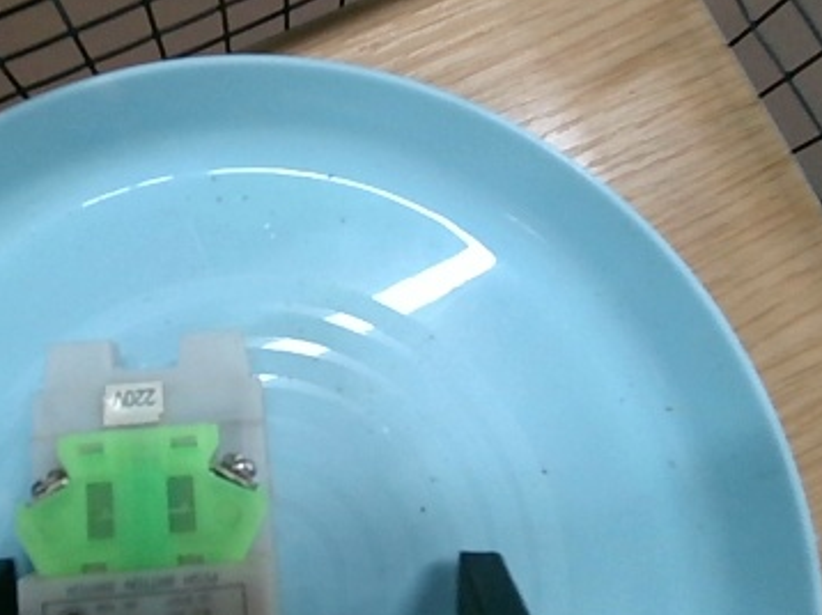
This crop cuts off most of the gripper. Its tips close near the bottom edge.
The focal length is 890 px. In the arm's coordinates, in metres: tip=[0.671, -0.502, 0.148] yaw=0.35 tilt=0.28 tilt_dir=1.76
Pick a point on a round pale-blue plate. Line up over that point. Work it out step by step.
Round pale-blue plate: at (517, 354)
Going straight down, the gripper lands at: (240, 587)
Offset right in the picture ≈ 0.052 m
Offset up in the picture ≈ 0.042 m
Picture right, in the arm's axes = (cos(yaw), sin(yaw)) = (cos(0.35), sin(0.35)) = (0.939, 0.343)
Picture up, in the arm's axes = (-sin(yaw), cos(yaw)) = (-0.343, 0.939)
Move = offset right · picture right + offset up · picture up = 0.052 · (0.939, 0.343) + 0.042 · (-0.343, 0.939) = (0.034, 0.057) m
Target = tip + move = (0.671, -0.502) + (0.034, 0.057) = (0.705, -0.445) m
Length of the move = √(0.034² + 0.057²) = 0.066 m
Lined up already (within 0.02 m)? 0.066 ≥ 0.02, so no
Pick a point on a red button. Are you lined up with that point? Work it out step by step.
Red button: at (143, 517)
Going straight down, the gripper lands at: (240, 587)
Offset right in the picture ≈ -0.013 m
Offset up in the picture ≈ 0.017 m
Picture right, in the arm's axes = (cos(yaw), sin(yaw)) = (cos(0.35), sin(0.35)) = (0.939, 0.343)
Picture up, in the arm's axes = (-sin(yaw), cos(yaw)) = (-0.343, 0.939)
Move = offset right · picture right + offset up · picture up = -0.013 · (0.939, 0.343) + 0.017 · (-0.343, 0.939) = (-0.018, 0.012) m
Target = tip + move = (0.671, -0.502) + (-0.018, 0.012) = (0.653, -0.490) m
Length of the move = √((-0.018)² + 0.012²) = 0.022 m
Lined up (within 0.02 m)? 0.022 ≥ 0.02, so no
